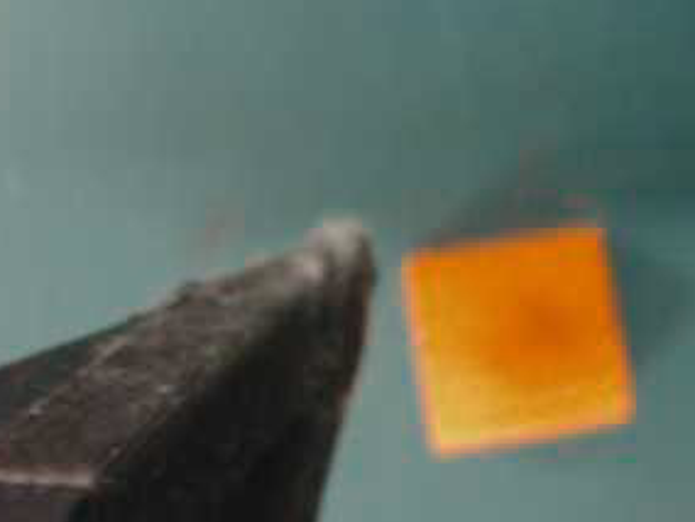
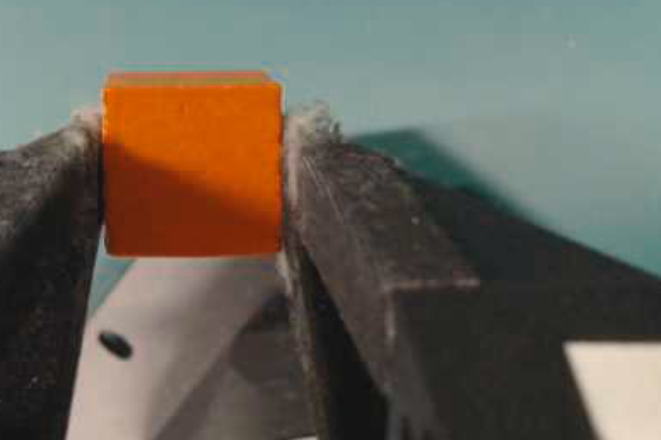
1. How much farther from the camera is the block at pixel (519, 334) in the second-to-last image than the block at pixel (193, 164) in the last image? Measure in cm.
6 cm
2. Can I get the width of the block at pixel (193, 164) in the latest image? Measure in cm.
2 cm
